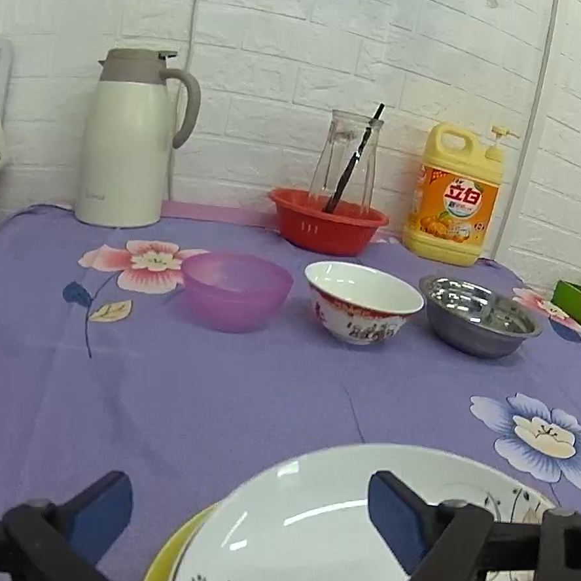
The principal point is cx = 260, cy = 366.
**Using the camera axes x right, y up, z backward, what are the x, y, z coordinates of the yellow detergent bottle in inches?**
(12.1, 11.7, -28.1)

